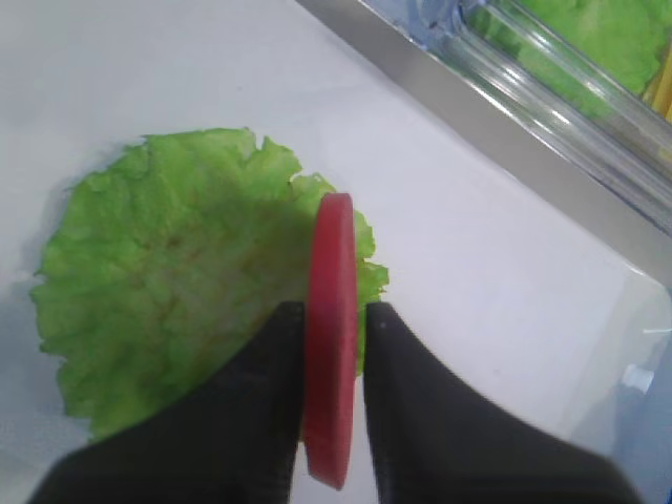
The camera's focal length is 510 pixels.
Along the viewing direction, how far away is the point at (63, 89)? Use a full sentence.
Answer:
The point at (63, 89) lies at roughly 18.8 cm from the camera.
in the picture how much farther away the point at (285, 55) is than the point at (165, 248)
Use a full sentence.
Answer:
The difference in camera distance, the point at (285, 55) minus the point at (165, 248), is 3.7 cm.
What depth would a depth sensor at the camera report for the point at (108, 109)? Use a full sentence.
Answer:
The distance from the camera to the point at (108, 109) is 19.2 cm.
The point at (129, 291) vs the point at (589, 133), which is nearer the lens? Use a full sentence.
Answer:
Between the point at (129, 291) and the point at (589, 133), the lens is nearest to the point at (129, 291).
Compute the depth of the point at (101, 362) in camera coordinates. Use a full sentence.
Answer:
The point at (101, 362) has a depth from the camera of 16.9 cm.
Next, the distance between the point at (63, 89) and the point at (129, 291). Use a full sentence.
Answer:
The point at (63, 89) and the point at (129, 291) are 7.9 cm apart.
Report the point-to-point distance between the point at (589, 133) and the point at (101, 362). Use a full sentence.
Answer:
Measured in 3D, the distance from the point at (589, 133) to the point at (101, 362) is 20.1 cm.
